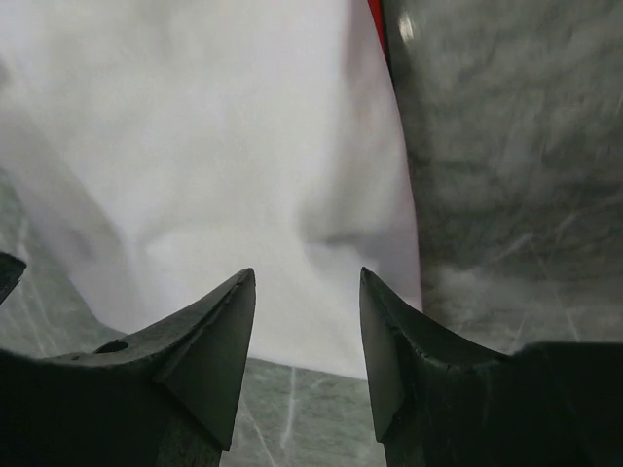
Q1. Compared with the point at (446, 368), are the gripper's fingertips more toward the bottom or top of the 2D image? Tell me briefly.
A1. The gripper's fingertips are closer to the top edge than the point at (446, 368).

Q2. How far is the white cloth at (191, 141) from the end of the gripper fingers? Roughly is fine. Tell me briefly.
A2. I'd put it at 7 cm.

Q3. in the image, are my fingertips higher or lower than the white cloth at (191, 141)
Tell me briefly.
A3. The fingertips are lower in the image.

